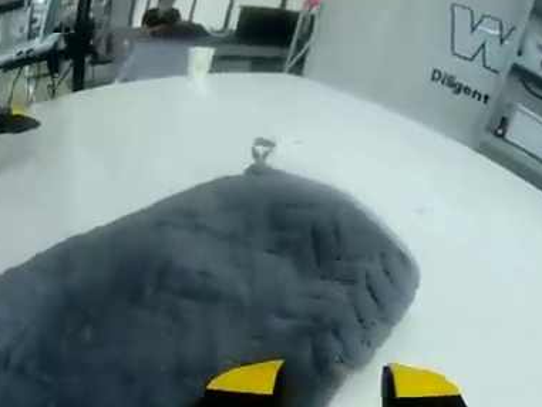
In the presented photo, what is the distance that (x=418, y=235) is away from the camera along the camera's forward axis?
287 millimetres

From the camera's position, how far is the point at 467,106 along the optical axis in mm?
1966

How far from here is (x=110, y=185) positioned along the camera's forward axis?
0.277 m

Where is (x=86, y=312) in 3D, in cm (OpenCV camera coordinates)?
(-10.2, 5.4, 13.2)

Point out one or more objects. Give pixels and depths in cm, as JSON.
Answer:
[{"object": "folded grey towel", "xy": [161, 308], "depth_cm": 14.8}]

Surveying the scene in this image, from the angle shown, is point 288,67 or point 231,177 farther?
point 288,67

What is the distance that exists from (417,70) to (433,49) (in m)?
0.243

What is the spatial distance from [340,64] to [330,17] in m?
0.474

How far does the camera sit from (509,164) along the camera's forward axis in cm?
176.6

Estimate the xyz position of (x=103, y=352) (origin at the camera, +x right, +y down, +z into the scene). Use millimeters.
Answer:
(-87, 69, 119)

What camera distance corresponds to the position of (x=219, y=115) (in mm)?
495

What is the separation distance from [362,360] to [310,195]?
0.368 ft

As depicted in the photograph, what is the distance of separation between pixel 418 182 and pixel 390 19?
2411mm

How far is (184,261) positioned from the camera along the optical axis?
170 millimetres

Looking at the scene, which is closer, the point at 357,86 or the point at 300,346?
the point at 300,346

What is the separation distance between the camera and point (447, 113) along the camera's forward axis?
2.100 metres

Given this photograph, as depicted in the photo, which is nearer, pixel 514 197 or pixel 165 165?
pixel 165 165

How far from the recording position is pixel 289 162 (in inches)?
14.77
